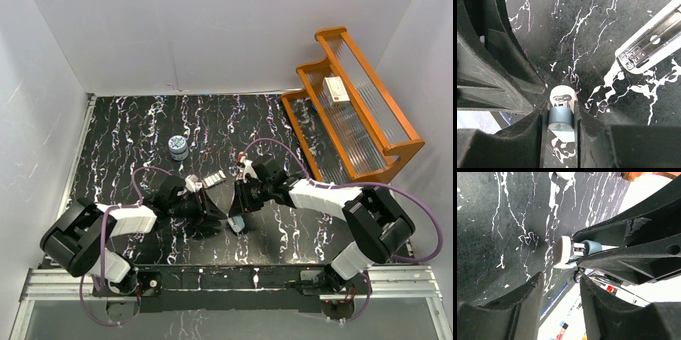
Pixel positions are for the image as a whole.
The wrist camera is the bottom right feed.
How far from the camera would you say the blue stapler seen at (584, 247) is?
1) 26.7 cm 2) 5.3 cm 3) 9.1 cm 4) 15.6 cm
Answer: 4
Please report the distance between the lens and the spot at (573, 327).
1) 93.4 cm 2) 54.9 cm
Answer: 1
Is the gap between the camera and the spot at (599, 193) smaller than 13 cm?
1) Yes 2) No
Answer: 2
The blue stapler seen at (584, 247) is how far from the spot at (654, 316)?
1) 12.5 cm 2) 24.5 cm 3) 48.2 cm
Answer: 1
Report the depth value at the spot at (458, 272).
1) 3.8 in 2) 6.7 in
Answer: 1
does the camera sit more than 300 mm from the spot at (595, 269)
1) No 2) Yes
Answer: 1
